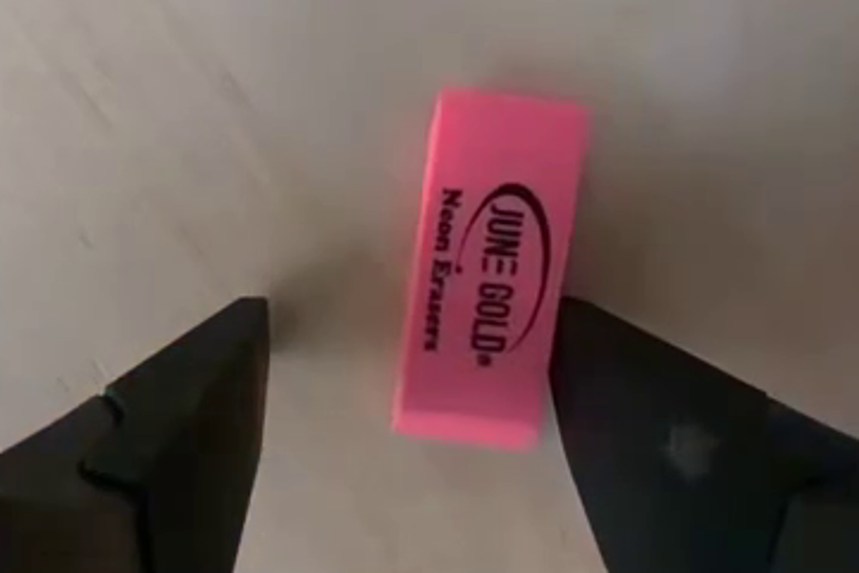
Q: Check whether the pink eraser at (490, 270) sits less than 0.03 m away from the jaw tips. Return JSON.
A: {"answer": true}
